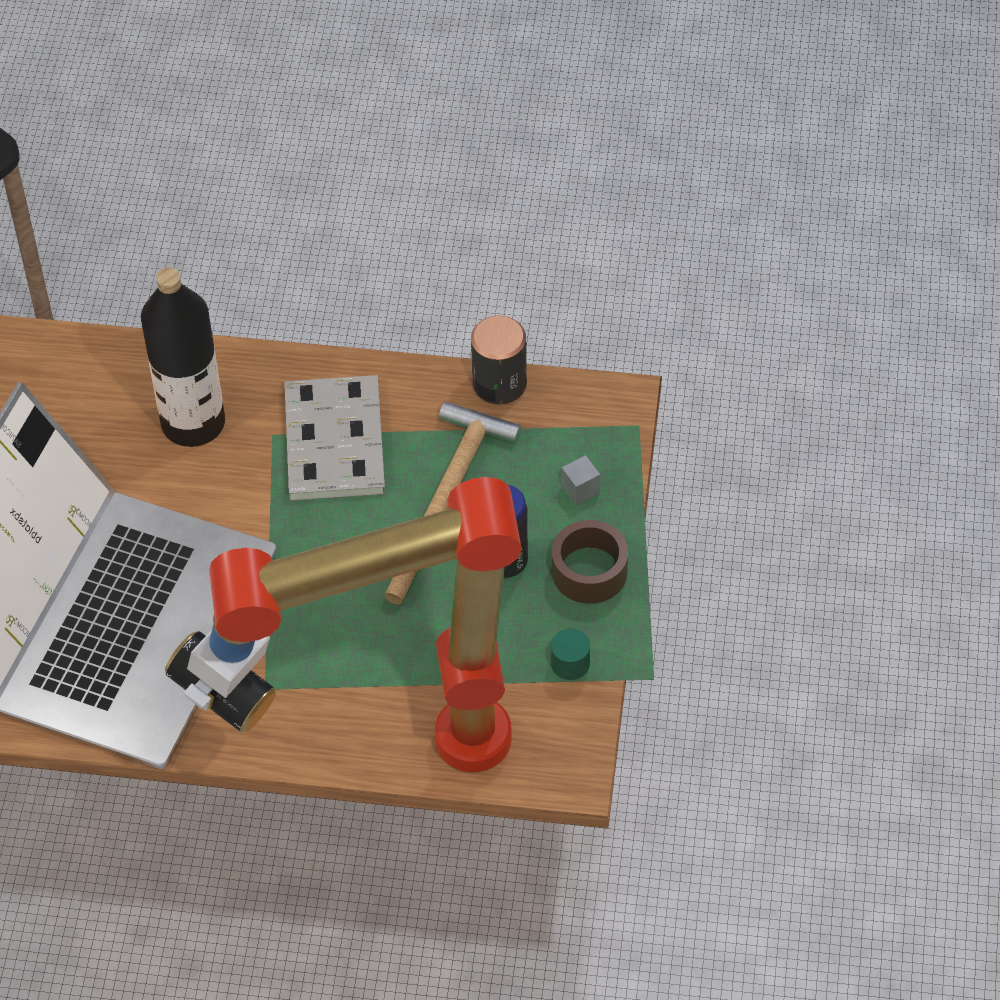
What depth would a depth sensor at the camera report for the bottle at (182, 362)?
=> Its depth is about 3.82 m.
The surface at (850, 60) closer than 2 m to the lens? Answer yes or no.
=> No.
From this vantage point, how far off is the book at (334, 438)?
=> About 3.96 m from the camera.
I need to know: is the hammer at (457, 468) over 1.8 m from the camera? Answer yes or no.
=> Yes.
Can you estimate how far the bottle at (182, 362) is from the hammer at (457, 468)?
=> approx 0.39 m
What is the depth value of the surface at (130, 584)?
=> It's 3.84 m away.
